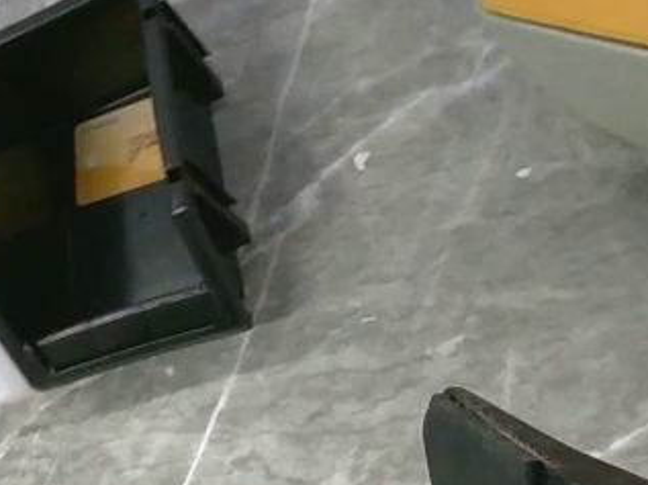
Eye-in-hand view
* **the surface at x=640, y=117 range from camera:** 31 cm
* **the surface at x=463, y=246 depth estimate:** 37 cm
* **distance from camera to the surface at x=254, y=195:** 42 cm
